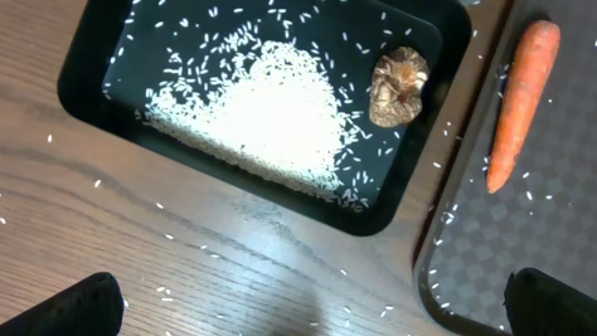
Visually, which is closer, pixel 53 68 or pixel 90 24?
pixel 90 24

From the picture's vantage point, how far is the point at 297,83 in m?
0.333

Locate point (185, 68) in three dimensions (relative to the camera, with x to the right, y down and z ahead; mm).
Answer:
(-93, -83, 339)

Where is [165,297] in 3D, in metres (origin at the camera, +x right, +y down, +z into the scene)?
(-0.113, 0.111, 0.360)

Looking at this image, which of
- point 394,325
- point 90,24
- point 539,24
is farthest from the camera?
point 394,325

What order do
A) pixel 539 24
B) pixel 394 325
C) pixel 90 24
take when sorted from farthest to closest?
pixel 394 325 > pixel 90 24 > pixel 539 24

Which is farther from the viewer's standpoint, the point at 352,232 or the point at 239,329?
the point at 239,329

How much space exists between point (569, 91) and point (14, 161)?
1.537ft

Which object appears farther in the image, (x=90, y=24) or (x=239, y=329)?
(x=239, y=329)

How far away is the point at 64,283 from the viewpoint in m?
0.366

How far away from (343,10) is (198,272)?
25.0 centimetres

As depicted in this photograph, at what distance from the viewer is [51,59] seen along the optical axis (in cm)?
34.9

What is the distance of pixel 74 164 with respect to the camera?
0.356 m

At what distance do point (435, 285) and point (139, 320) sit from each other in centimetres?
25.4

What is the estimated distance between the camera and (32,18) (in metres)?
0.347

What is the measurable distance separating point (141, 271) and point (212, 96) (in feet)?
0.531

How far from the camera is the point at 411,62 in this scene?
0.308 meters

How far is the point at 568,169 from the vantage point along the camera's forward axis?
0.321m

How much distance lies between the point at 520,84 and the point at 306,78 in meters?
0.166

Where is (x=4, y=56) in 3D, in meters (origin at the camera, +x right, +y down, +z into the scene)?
(-0.251, -0.096, 0.352)

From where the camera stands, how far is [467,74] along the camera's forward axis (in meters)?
0.322

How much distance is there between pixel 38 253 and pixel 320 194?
251 mm

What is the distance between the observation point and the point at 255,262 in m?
0.351
